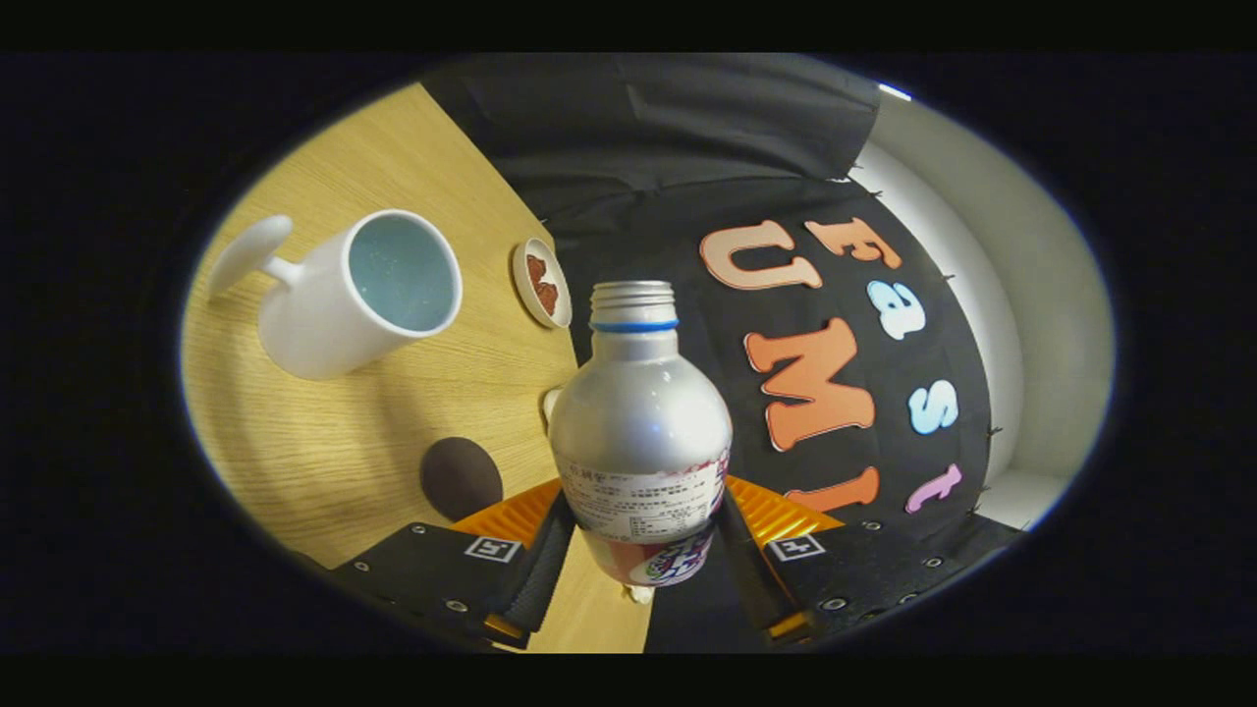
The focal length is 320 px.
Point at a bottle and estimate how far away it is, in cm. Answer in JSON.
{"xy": [639, 418], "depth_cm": 9.3}
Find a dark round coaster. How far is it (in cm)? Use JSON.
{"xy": [460, 479], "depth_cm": 23.4}
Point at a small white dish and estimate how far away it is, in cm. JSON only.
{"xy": [534, 246], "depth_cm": 50.6}
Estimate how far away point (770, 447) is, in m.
0.72
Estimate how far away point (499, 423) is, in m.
0.34
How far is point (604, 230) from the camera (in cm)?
85.1
